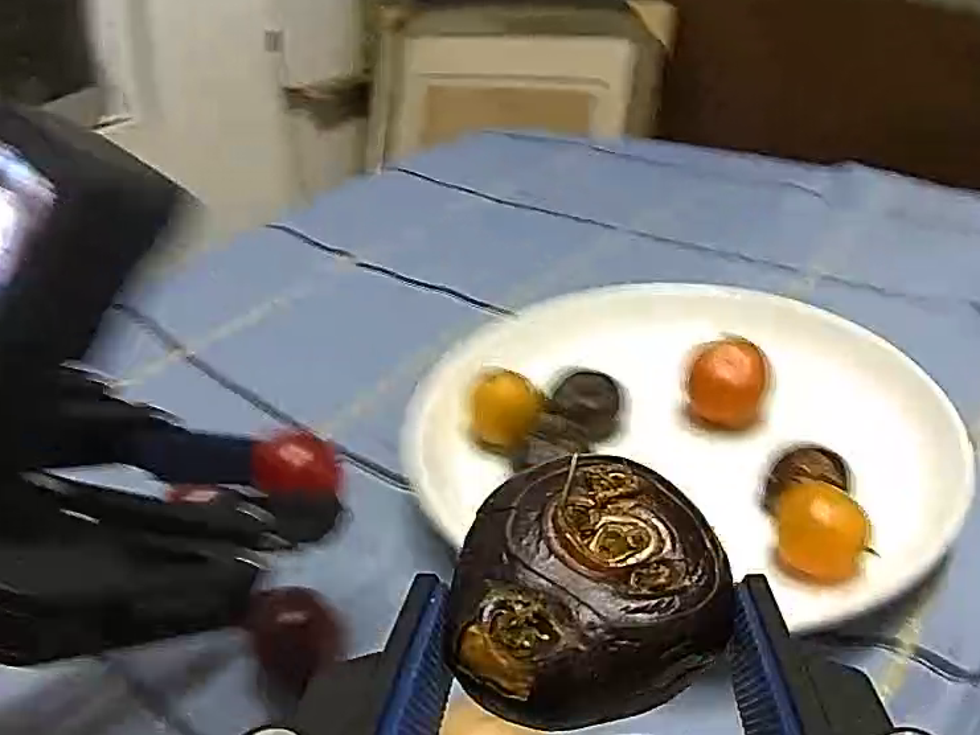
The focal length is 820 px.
**Question:** How wide is the cherry tomato @ (820, 530) from the gripper's point of view? No need to be exact. Use a full sentence.
**Answer:** The width across the cherry tomato @ (820, 530) works out to 4 centimetres.

**Question:** In terms of distance to the camera, which is greater: the white plate @ (849, 393) or the cherry tomato @ (820, 530)? Use a full sentence.
**Answer:** In this photo, of the white plate @ (849, 393) and the cherry tomato @ (820, 530), the more distant one is the white plate.

